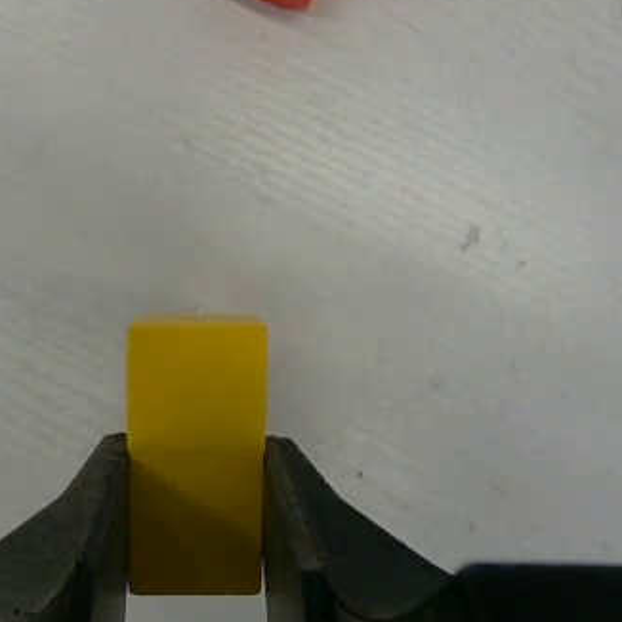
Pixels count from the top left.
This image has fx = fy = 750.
Query: Which edge of the photo, left or right, is the long yellow block located at 197,371 farther from?
Result: right
Query: Pushing the long yellow block located at 197,371 from its right side in the image, would it travel toward the middle or the edge of the photo?
Result: the edge
